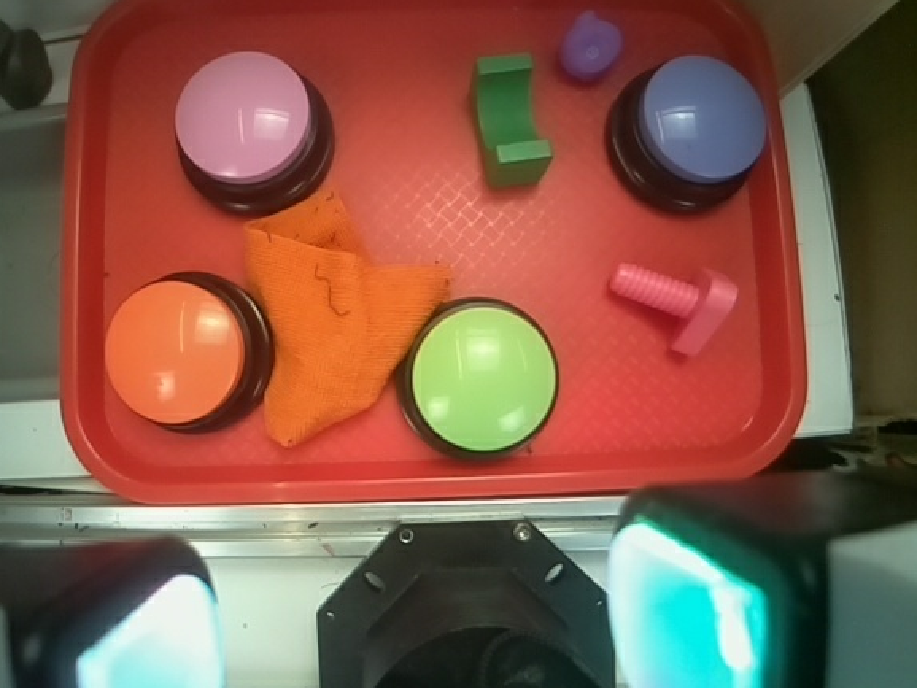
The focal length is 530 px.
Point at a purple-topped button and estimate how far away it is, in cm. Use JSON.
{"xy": [688, 131], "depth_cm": 26.6}
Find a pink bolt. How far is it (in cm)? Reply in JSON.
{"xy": [673, 297], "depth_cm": 27.7}
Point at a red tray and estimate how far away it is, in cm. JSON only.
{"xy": [415, 455], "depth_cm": 29.0}
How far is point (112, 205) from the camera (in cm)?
29.4
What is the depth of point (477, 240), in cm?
29.7
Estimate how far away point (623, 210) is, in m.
0.30
